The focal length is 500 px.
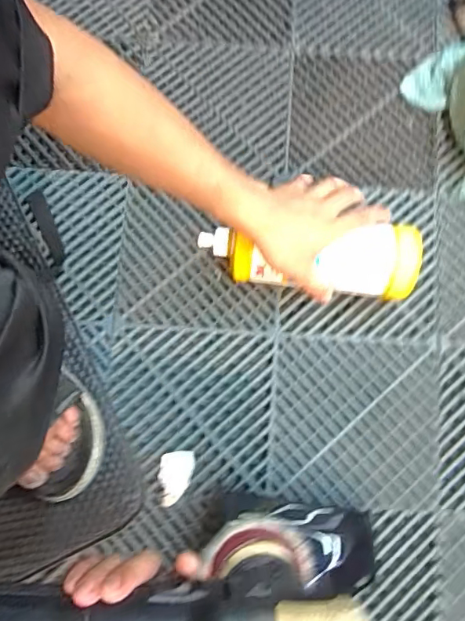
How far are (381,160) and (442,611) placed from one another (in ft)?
1.800

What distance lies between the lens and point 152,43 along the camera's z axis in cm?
70.3

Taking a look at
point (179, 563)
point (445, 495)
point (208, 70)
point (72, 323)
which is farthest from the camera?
point (208, 70)

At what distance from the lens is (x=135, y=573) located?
36.5 cm

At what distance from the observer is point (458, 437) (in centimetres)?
57.0

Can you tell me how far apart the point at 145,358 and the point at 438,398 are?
355mm

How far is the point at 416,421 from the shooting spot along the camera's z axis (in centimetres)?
57.9

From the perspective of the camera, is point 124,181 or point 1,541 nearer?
point 1,541

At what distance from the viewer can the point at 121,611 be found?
356mm

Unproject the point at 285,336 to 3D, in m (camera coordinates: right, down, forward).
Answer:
(0.066, 0.033, 0.607)

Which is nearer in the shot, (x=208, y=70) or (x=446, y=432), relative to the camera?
(x=446, y=432)

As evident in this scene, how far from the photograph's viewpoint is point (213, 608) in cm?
35.2

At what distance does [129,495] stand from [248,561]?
184 millimetres

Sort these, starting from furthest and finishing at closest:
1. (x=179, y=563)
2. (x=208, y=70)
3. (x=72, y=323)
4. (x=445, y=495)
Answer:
(x=208, y=70), (x=72, y=323), (x=445, y=495), (x=179, y=563)

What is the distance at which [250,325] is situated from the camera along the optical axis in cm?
61.1

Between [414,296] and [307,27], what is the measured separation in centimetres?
39.9

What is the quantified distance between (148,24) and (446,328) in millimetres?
569

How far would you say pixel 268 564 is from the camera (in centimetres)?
42.5

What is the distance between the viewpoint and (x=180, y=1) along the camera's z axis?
2.347ft

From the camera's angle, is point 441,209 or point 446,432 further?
point 441,209

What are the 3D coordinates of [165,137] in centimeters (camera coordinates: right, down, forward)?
(-5.2, -13.5, 40.2)

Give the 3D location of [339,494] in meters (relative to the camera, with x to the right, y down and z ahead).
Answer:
(0.125, 0.214, 0.563)

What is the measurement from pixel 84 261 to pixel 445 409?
1.565 feet
